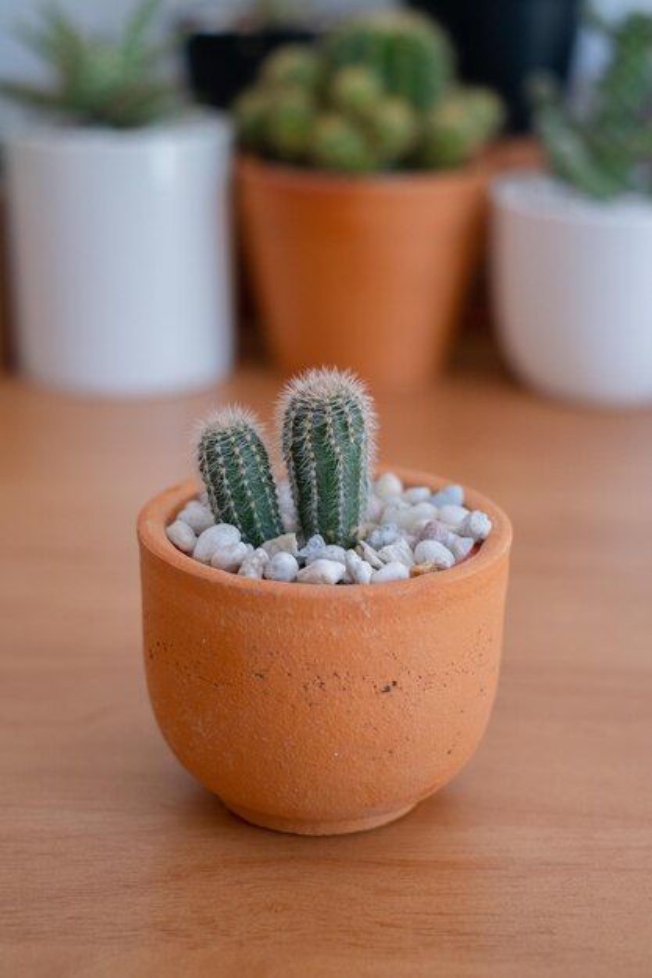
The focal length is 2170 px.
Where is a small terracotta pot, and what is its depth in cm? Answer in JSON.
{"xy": [319, 678], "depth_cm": 45.4}
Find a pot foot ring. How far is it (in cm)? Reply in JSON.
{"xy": [318, 825], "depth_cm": 48.2}
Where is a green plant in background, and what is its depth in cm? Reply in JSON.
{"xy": [369, 102], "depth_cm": 76.6}
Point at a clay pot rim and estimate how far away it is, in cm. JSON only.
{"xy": [294, 591], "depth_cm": 44.9}
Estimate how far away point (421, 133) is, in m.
0.790
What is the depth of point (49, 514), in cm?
67.1
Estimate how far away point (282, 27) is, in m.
0.874
